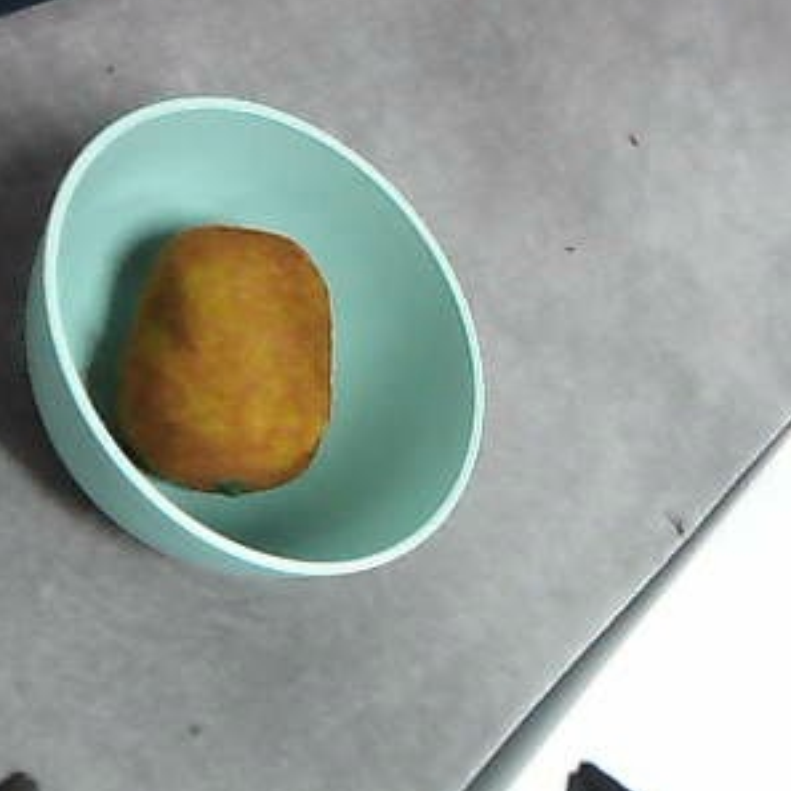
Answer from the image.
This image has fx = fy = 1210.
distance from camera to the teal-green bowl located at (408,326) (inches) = 13
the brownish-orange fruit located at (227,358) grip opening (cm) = 5
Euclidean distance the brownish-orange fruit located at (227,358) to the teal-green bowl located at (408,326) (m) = 0.07
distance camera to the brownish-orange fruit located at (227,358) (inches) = 11
